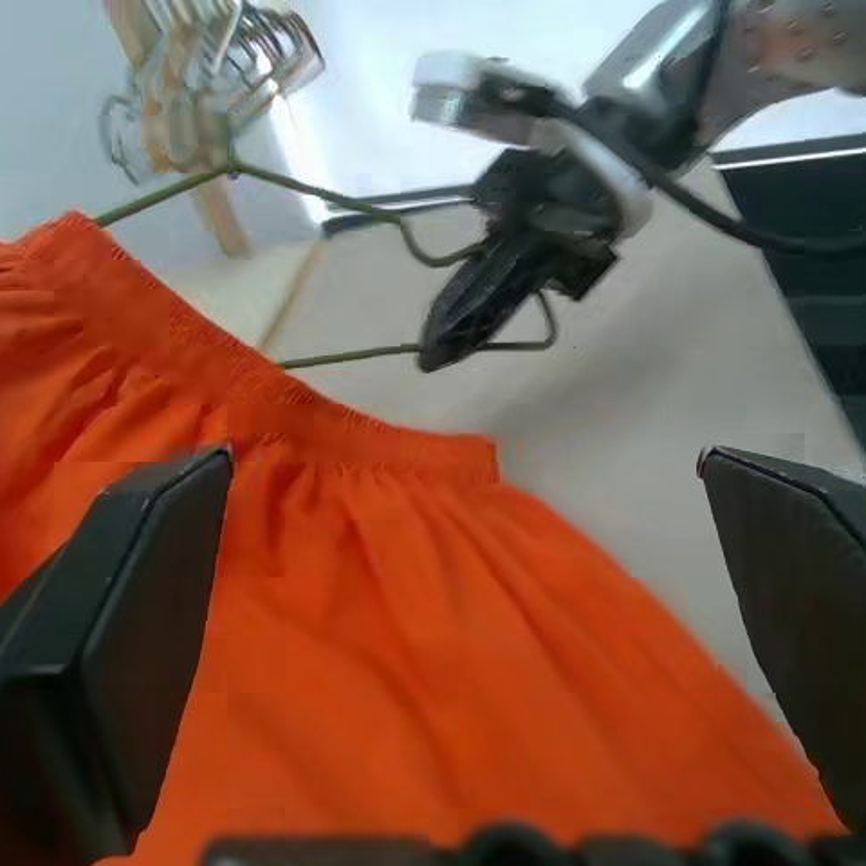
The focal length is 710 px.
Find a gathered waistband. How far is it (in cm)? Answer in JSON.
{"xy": [114, 293], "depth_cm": 24.8}
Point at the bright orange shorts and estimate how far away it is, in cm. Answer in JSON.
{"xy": [430, 663], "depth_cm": 26.8}
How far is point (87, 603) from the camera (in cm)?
6.4
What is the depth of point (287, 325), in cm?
63.8
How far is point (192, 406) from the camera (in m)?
0.262
